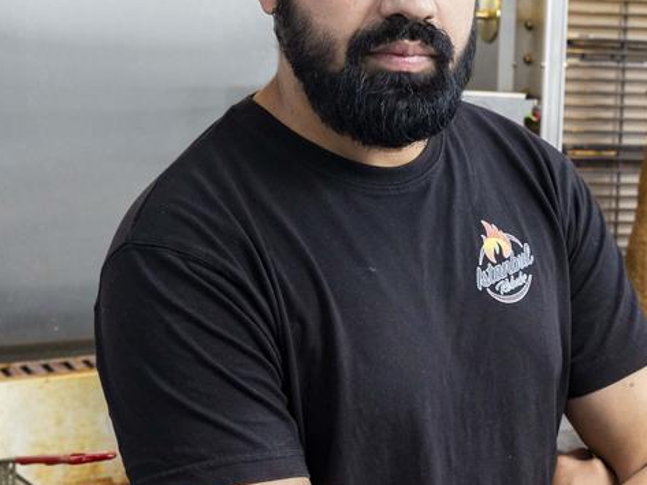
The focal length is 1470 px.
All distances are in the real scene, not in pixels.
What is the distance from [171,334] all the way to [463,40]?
395mm

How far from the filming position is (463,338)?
4.68 feet

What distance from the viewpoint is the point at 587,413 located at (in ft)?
5.17

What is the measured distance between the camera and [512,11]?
2.64 metres

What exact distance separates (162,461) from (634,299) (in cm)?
61

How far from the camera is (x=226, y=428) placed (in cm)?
126

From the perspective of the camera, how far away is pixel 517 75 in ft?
8.60

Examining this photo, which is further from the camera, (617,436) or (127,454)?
(617,436)

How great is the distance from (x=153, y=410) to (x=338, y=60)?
354 millimetres

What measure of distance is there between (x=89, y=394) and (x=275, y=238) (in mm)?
1190

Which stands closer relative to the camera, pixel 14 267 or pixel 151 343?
pixel 151 343

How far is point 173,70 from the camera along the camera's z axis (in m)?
2.75

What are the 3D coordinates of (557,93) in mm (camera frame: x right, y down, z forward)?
(413, -264, 2567)

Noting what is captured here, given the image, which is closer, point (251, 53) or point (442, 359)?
point (442, 359)

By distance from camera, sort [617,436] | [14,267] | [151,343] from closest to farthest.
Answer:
[151,343]
[617,436]
[14,267]

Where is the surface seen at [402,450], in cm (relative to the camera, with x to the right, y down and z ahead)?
(7, 19, 137)

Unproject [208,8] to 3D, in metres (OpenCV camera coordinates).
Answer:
(-0.21, -0.44, 2.76)

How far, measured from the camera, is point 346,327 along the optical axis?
4.45ft

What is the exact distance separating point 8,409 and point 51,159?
0.48 meters

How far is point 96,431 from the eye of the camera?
2483 millimetres

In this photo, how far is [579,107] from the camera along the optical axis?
2.89 metres

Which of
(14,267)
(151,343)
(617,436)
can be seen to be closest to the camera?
(151,343)

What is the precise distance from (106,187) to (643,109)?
1092 mm
